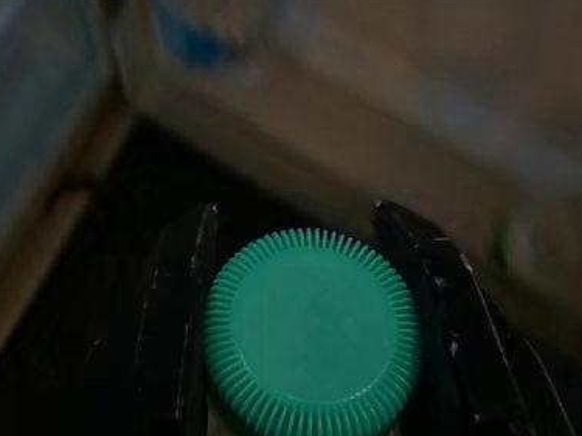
Say the depth of the ribbed green cap @ [312, 345]. (Unit: meters) Round it. Digits only. Not visible? Then just say unknown.
0.08
